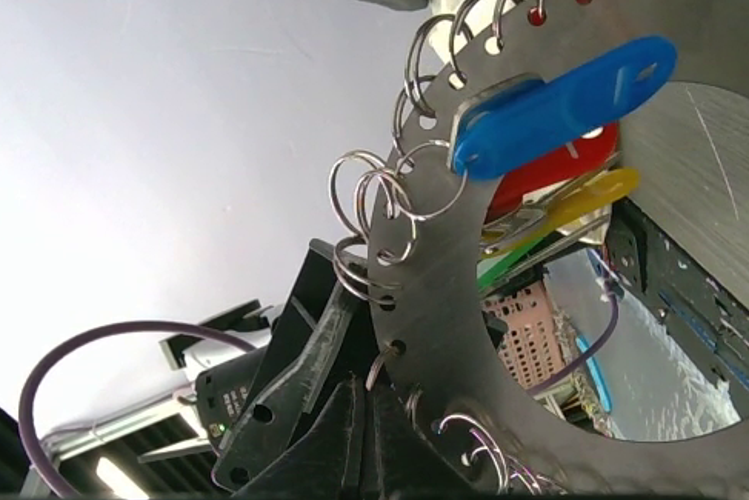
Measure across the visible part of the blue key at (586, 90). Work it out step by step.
True size: about 5.0 cm
Opposite edges: (452, 155), (674, 49)
Apparent size = sqrt((674 - 452)^2 + (155 - 49)^2) = 246 px
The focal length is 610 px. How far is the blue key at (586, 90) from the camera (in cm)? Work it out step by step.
Distance from the camera = focal length * true size / apparent size = 610 * 5.0 / 246 = 12.4 cm
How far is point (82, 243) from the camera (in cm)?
82.6
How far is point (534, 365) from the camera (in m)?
1.05
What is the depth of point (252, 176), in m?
0.81
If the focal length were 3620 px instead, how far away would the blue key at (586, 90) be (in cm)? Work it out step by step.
Distance from the camera = focal length * true size / apparent size = 3620 * 5.0 / 246 = 73.6 cm
